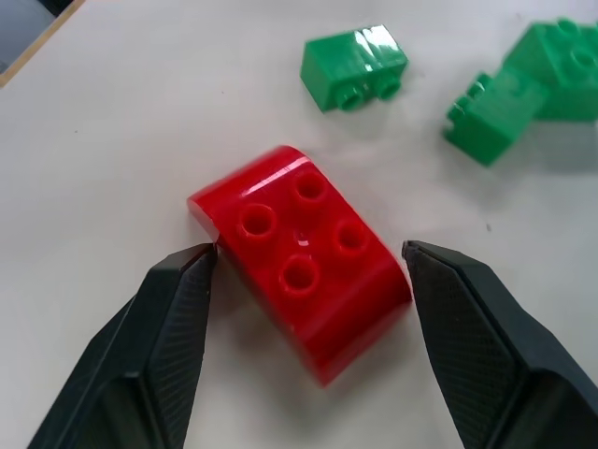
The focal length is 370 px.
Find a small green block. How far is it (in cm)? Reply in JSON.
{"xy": [492, 114], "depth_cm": 12.6}
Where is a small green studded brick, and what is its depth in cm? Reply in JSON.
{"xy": [351, 67], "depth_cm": 12.6}
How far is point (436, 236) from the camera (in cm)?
12.4
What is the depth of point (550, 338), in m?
0.06
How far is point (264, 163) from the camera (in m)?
0.10
